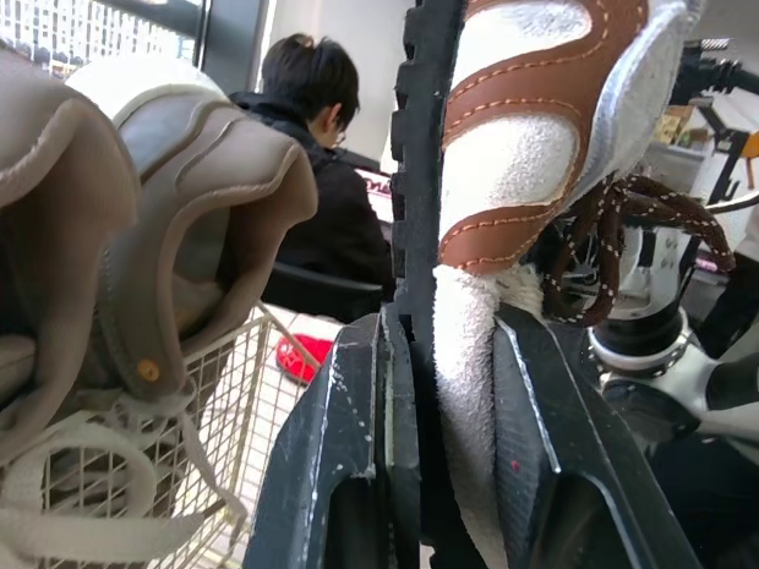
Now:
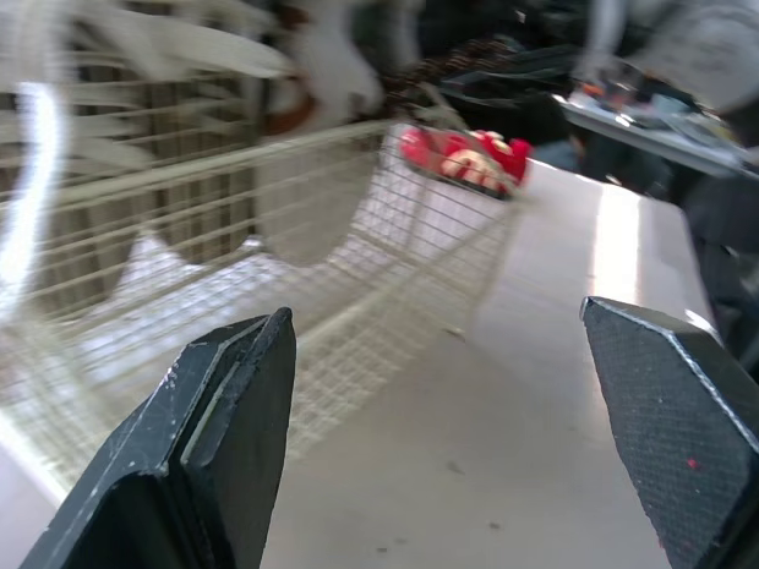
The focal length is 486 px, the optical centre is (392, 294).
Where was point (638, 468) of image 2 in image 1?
on the gripper
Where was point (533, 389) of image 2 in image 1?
out of view
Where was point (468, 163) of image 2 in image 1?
hidden
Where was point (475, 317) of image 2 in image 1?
out of view
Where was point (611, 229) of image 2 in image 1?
hidden
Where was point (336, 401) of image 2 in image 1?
out of view
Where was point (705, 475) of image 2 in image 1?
on the gripper
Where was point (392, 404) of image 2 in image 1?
out of view
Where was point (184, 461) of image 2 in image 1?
on the gripper
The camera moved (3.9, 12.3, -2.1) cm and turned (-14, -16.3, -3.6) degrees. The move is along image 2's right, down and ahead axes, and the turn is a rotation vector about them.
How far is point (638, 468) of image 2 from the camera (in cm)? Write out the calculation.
Same point in image 1: it moves with the camera, so can't triangulate
Estimated depth ≈ 8.1 cm
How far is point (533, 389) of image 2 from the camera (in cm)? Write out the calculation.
Same point in image 1: out of view, so can't triangulate
Estimated depth ≈ 31.5 cm
